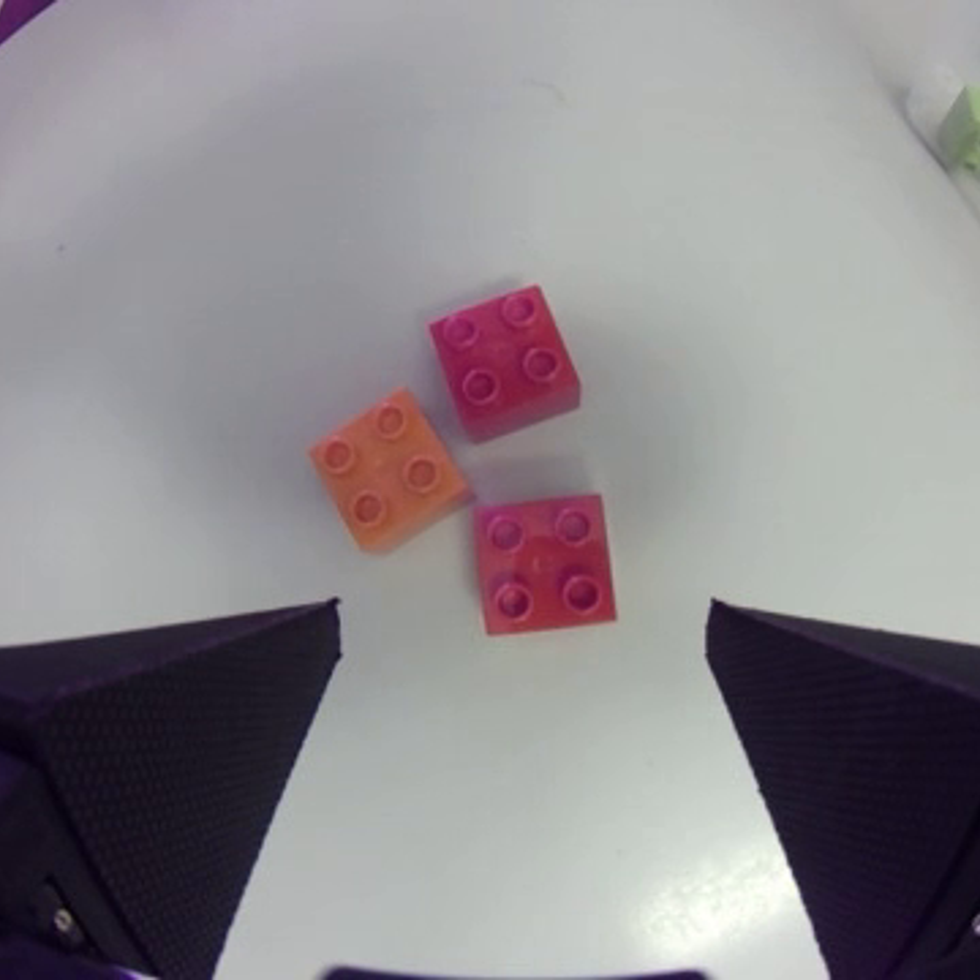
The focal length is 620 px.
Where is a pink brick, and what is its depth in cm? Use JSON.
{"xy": [510, 371], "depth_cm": 15.7}
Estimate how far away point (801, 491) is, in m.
0.165
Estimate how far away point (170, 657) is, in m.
0.057
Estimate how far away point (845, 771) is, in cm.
6.0
